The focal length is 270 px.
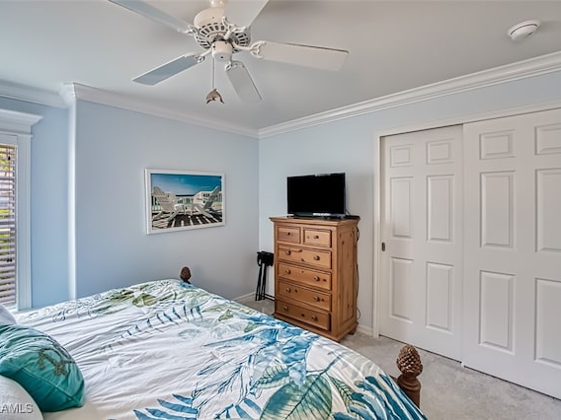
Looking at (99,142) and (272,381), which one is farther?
(99,142)

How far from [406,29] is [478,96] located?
1.14 meters

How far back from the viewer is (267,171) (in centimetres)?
397

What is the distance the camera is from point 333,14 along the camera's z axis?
1.49 m

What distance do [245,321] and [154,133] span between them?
2.32 meters

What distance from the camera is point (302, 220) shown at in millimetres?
2937

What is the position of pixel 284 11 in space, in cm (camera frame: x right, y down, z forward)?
(2, -106, 146)

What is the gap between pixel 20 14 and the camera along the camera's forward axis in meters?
1.50

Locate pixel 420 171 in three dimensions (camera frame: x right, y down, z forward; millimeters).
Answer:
(1358, -379, 2662)

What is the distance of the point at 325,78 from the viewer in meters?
2.29

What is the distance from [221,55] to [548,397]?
3.19 m

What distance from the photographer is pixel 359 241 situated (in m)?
3.05

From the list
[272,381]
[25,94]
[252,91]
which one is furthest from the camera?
[25,94]

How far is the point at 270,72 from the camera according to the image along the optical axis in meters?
2.17

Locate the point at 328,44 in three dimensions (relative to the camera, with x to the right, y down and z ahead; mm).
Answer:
(313, -1080, 1789)

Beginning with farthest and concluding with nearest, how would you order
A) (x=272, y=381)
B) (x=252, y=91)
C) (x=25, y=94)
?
(x=25, y=94) → (x=252, y=91) → (x=272, y=381)

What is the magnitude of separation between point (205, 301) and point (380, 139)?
2.32 m

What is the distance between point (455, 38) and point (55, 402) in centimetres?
270

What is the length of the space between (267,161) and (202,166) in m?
0.97

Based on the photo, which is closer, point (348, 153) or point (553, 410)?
point (553, 410)

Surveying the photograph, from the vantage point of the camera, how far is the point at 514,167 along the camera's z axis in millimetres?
2148

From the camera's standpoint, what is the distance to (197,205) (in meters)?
3.33

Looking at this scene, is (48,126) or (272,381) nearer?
(272,381)
